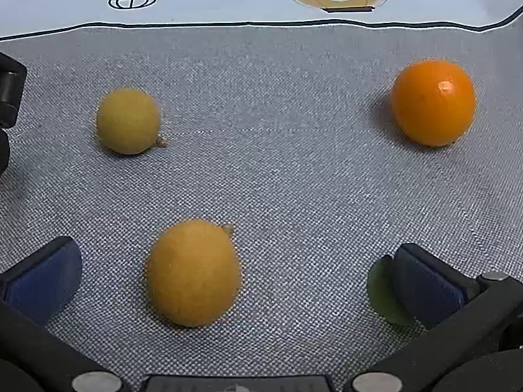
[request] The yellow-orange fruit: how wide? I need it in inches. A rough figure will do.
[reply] 1 inch.
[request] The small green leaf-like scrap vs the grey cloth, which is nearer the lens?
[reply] The small green leaf-like scrap.
